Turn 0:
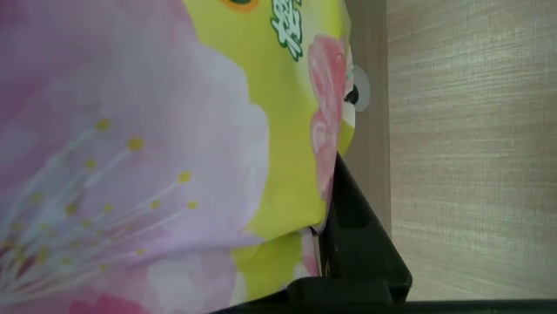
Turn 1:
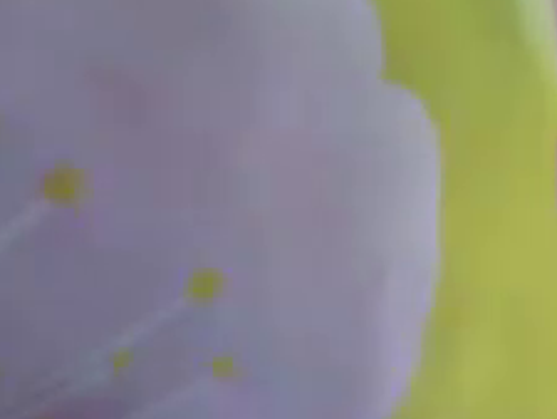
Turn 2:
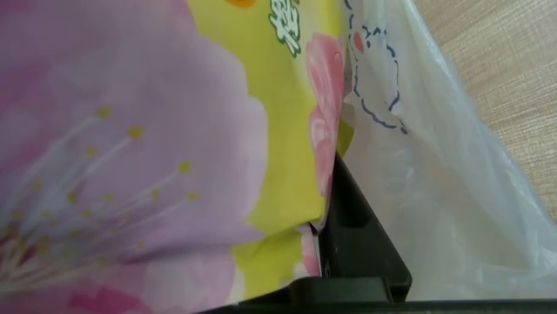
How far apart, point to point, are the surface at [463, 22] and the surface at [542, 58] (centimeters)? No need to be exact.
7 centimeters.
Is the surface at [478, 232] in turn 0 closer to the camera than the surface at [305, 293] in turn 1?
No.
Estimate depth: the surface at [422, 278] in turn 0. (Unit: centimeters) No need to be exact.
38 centimeters.
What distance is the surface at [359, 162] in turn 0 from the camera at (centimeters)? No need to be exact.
36 centimeters.
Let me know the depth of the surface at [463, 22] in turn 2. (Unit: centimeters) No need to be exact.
25 centimeters.
